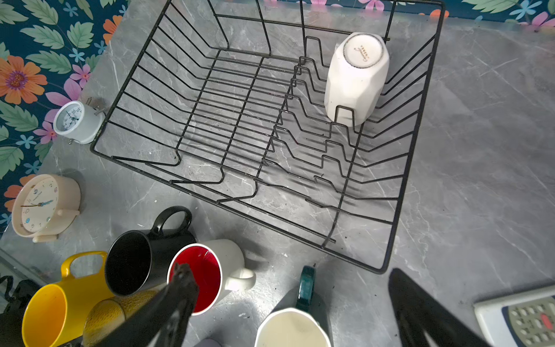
Q: Is the teal mug at [295, 326] left or right of the gripper, and by how much? I need it in millimeters.
A: 7 mm to the right
Q: Lateral offset direction of the dish rack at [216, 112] relative to the TCP: left or right?
(A) right
(B) left
A: B
Q: How far sideways must you move the gripper to be aligned with the white mug at [228, 273]?
(A) 83 mm to the left
(B) 83 mm to the right
A: A
Q: Distance from the jaw tips to the teal mug at [295, 326] along the approach axis?
(A) 55 mm
(B) 12 mm
(C) 25 mm
(D) 120 mm
A: A
Q: Distance from the jaw tips to the white mug at [228, 273] along the approach axis?
(A) 116 mm
(B) 252 mm
A: A
Q: I'm the arm. In my wrist camera, how far is the teal mug at [295, 326] above or below where I'm pointing?
(A) 154 mm down
(B) 154 mm up
A: A
